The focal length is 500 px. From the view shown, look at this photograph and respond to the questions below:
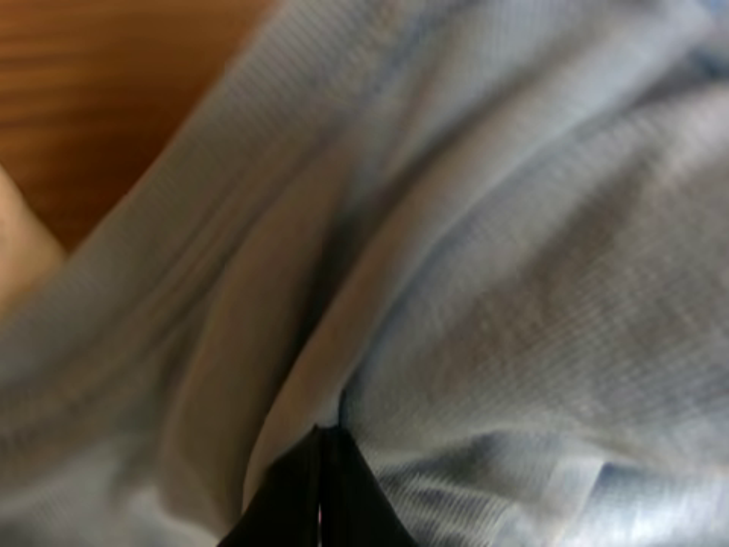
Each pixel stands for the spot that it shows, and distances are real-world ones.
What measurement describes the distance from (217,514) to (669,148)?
118 millimetres

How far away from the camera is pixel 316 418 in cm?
10.0

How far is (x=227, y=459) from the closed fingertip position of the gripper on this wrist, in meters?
0.021

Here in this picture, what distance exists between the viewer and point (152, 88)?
83mm

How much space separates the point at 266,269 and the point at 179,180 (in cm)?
2.4

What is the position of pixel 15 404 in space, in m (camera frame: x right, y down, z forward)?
(-0.071, 0.027, 0.094)

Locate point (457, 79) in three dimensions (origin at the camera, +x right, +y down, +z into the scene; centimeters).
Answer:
(1.7, -3.6, 9.5)

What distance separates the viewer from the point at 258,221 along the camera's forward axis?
9.6 cm

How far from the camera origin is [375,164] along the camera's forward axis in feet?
0.318

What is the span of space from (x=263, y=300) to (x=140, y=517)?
57 mm

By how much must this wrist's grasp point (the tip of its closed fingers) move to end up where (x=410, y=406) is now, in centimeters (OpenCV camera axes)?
(1.8, -0.7, 0.7)

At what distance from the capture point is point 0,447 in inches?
3.72

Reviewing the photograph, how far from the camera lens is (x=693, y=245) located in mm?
102

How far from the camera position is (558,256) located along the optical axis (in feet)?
0.335

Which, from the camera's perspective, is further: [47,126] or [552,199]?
[552,199]

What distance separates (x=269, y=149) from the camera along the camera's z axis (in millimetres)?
93

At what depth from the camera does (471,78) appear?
9.5 cm

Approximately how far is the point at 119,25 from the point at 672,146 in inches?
4.10

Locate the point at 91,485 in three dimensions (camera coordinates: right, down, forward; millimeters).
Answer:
(-58, 45, 100)

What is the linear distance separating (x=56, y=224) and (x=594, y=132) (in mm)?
104

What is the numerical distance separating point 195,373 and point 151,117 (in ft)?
0.164

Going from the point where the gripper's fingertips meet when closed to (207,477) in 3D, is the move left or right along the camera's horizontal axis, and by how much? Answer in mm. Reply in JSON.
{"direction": "left", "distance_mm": 24}

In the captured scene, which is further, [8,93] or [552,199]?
[552,199]
